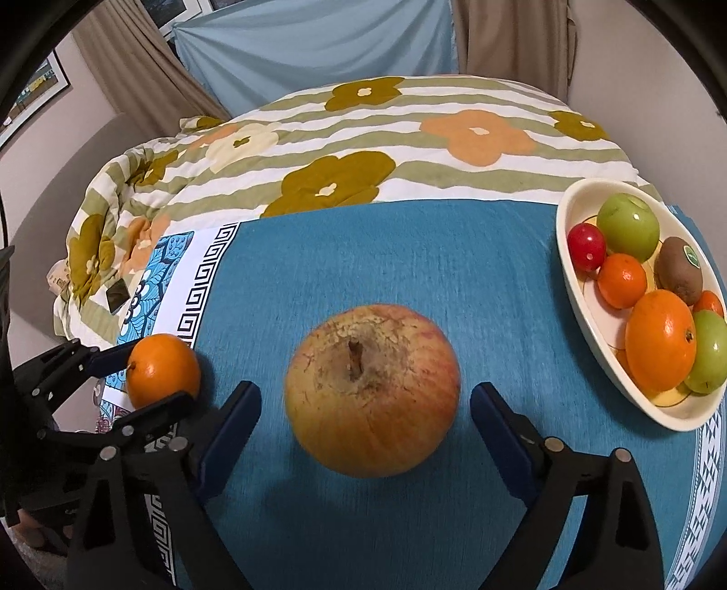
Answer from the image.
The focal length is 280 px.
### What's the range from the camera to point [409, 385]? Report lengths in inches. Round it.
~3 inches

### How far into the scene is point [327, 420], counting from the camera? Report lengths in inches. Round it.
~3 inches

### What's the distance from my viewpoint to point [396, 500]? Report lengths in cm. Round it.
~12 centimetres

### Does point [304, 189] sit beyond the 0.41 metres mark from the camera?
Yes

